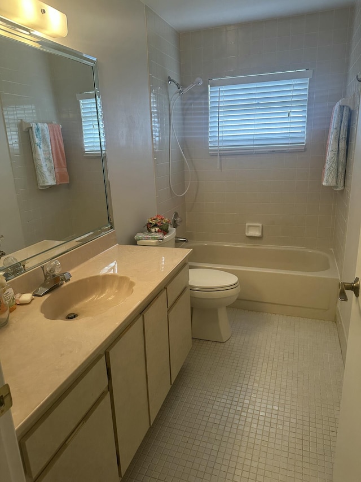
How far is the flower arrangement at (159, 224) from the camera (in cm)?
252.0
